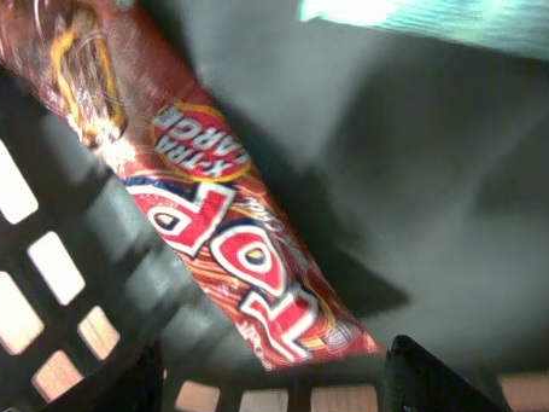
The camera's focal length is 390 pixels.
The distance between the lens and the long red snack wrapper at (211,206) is 0.123m.
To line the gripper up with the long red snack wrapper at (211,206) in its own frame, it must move 0.021m up.
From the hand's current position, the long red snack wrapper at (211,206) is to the left.
